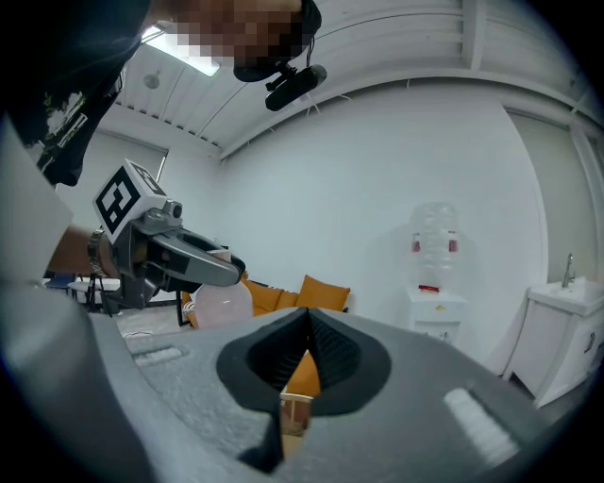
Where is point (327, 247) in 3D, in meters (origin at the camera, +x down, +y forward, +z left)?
(0.103, 1.258, -0.190)

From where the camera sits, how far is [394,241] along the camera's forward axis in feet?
3.164

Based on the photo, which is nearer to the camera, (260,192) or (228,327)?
(228,327)

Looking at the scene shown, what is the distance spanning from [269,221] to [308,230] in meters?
0.569

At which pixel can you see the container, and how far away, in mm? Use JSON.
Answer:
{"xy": [222, 303], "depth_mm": 145}

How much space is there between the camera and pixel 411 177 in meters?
0.927

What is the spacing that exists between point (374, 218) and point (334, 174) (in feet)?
1.875

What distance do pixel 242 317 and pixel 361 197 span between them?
3.962ft

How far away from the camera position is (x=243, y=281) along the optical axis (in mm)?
1624

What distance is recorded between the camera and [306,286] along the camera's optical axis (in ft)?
3.988

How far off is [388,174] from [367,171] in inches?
7.24

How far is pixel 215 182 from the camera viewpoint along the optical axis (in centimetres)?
253.7

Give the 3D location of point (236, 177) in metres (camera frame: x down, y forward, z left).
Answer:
(-1.052, 2.293, 1.248)

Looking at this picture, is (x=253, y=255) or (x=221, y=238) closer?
(x=253, y=255)

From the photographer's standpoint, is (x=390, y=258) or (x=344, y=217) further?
(x=344, y=217)

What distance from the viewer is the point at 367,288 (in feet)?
3.384

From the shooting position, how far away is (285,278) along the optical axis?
1.462m

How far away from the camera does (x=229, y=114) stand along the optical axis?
1.669m
